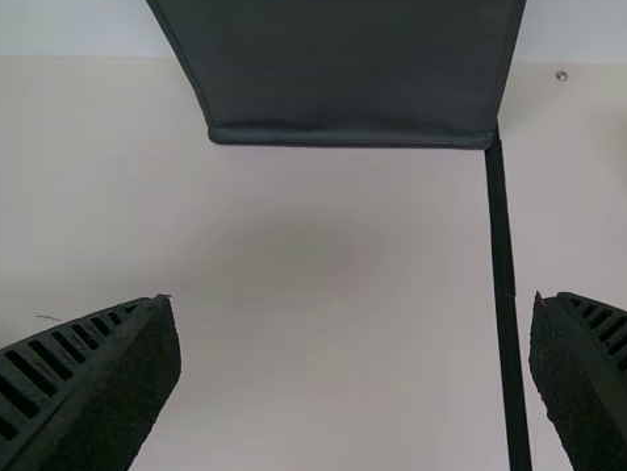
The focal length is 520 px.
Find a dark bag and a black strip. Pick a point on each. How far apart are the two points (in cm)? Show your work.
Dark bag: at (342, 53), depth ≈ 43.7 cm
Black strip: at (505, 270), depth ≈ 48.1 cm
Gap across the image ≈ 23.5 cm
Depth gap = 48.1 − 43.7 = 4.4 cm
Total distance = √(gap across the image² + depth gap²) = √(23.5² + 4.4²) = 23.9 cm
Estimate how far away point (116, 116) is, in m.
0.551
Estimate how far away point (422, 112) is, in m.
0.504
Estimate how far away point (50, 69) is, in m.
0.579
